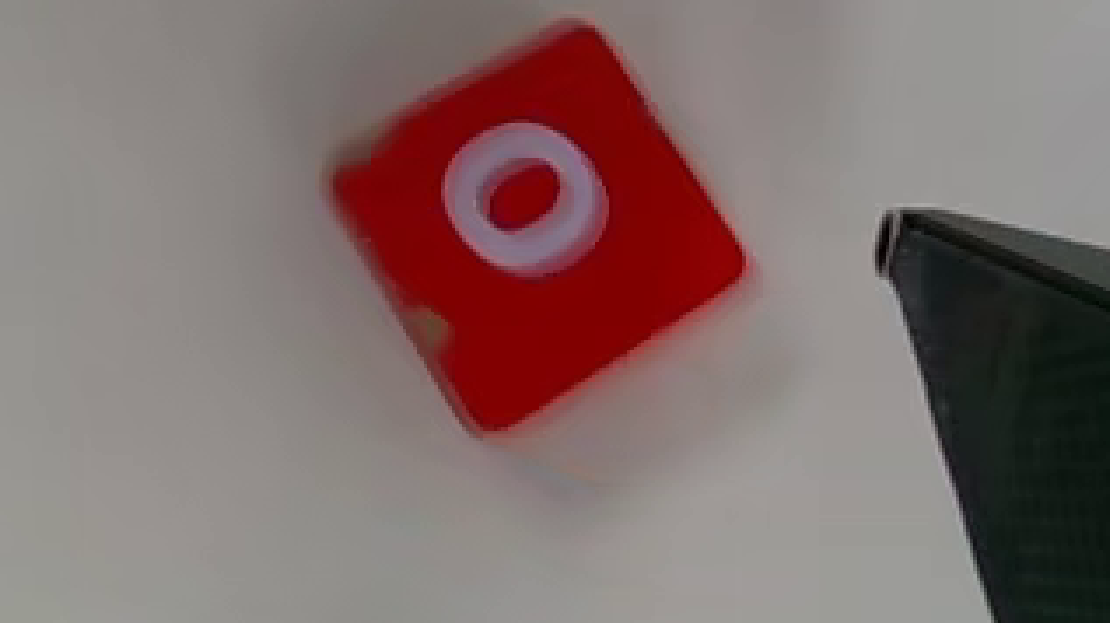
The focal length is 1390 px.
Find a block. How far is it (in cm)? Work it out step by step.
Location: (537, 222)
Endpoints: (395, 310), (667, 137)
Size in pixels = √((667 - 395)² + (310 - 137)²) = 322 px
True size ≈ 3.3 cm
Depth = focal length · true size / size in pixels = 1390 · 3.3 / 322 = 14.2 cm
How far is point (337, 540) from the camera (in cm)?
14.9
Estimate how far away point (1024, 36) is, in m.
0.162
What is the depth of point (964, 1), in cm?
16.4
